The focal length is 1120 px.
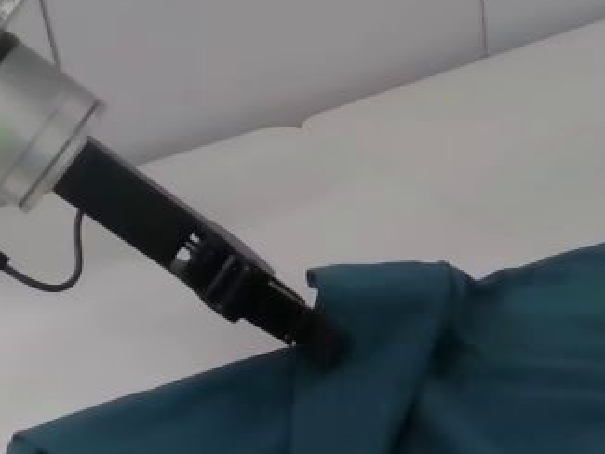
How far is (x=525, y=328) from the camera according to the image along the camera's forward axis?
1.840 ft

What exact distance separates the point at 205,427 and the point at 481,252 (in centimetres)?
21.6

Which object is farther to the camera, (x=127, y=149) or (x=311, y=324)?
(x=127, y=149)

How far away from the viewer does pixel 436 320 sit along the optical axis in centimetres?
54.9

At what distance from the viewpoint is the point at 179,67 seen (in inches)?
34.37

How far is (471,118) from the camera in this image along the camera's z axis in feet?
2.836

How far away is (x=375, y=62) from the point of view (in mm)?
957

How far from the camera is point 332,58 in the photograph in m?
0.935

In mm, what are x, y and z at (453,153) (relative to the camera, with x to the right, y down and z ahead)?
(108, -53, 801)

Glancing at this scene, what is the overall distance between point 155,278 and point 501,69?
1.354ft

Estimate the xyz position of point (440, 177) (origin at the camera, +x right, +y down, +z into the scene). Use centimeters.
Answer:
(9.4, -3.4, 76.5)

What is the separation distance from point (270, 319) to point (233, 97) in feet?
1.394

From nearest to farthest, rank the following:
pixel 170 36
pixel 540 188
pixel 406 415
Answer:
1. pixel 406 415
2. pixel 540 188
3. pixel 170 36

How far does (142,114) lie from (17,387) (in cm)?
32.8

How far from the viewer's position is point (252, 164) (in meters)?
0.839

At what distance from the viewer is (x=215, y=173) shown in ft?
2.735

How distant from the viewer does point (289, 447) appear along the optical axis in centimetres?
49.3

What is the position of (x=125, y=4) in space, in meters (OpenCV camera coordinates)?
(-0.130, -0.164, 0.835)

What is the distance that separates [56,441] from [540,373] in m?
0.221

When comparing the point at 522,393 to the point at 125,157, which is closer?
the point at 522,393

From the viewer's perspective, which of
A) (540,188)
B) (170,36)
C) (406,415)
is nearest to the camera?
(406,415)

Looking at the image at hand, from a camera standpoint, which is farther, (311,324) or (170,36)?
(170,36)

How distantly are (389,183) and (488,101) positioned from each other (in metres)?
0.171
